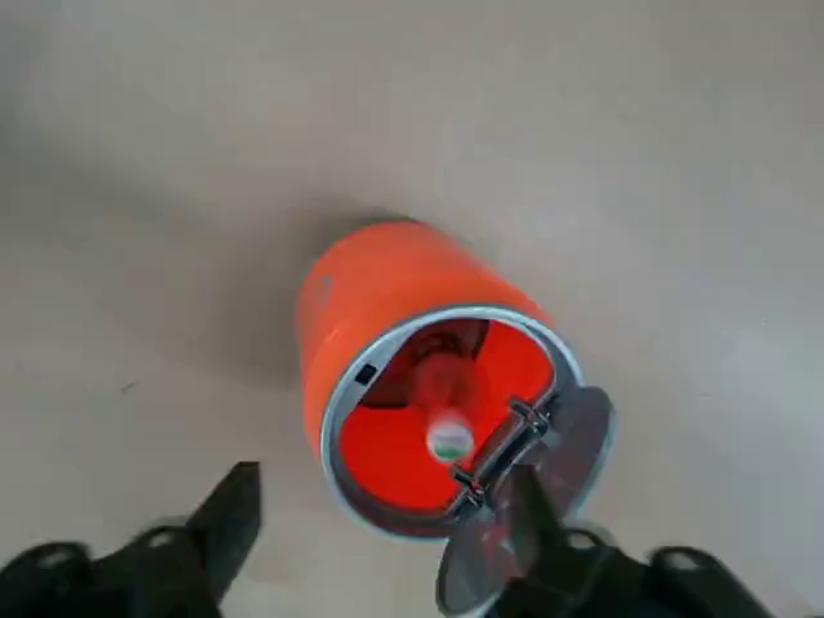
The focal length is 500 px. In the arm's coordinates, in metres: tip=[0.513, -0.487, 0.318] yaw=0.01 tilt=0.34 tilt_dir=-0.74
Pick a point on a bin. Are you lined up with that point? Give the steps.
Bin: at (386, 323)
Where the gripper would land: (339, 316)
Offset right in the image ≈ 0.022 m
Offset up in the image ≈ 0.007 m
Image right, in the arm's axes = (cos(yaw), sin(yaw)) = (cos(0.01), sin(0.01)) = (1.000, 0.010)
Image up, in the arm's axes = (-sin(yaw), cos(yaw)) = (-0.010, 1.000)
Move = offset right × image right + offset up × image up = 0.022 × (1.000, 0.010) + 0.007 × (-0.010, 1.000) = (0.022, 0.007) m
Goal = tip + move = (0.513, -0.487) + (0.022, 0.007) = (0.535, -0.480) m
Length of the move = √(0.022² + 0.007²) = 0.023 m
Lined up (within 0.02 m)? 0.023 ≥ 0.02, so no
